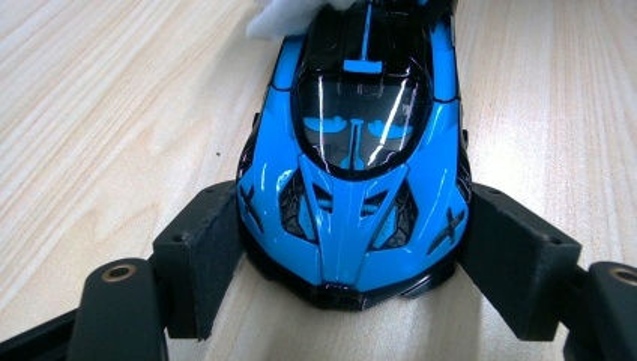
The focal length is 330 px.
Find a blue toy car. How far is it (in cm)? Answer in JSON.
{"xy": [355, 176], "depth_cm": 8.2}
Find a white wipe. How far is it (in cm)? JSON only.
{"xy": [284, 18], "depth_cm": 10.1}
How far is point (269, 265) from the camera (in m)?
0.082
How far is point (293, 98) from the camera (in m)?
0.092
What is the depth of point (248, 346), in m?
0.094
